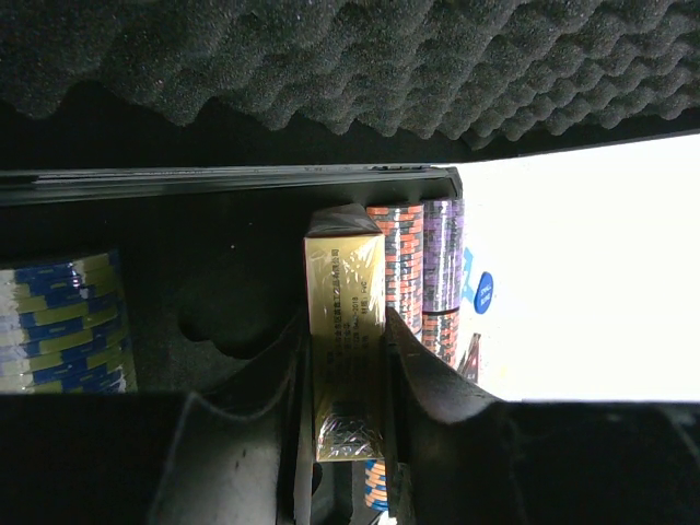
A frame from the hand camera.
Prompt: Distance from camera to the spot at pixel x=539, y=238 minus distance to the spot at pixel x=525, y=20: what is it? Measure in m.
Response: Around 0.553 m

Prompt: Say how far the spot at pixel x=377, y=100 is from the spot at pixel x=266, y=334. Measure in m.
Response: Around 0.105 m

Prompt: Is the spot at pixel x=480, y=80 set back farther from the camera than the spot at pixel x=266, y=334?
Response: Nope

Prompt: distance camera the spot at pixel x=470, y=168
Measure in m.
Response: Around 0.415 m

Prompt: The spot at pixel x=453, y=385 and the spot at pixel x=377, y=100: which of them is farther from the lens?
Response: The spot at pixel x=377, y=100

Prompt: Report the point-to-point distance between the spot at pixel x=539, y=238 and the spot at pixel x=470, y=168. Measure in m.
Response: Around 0.302 m

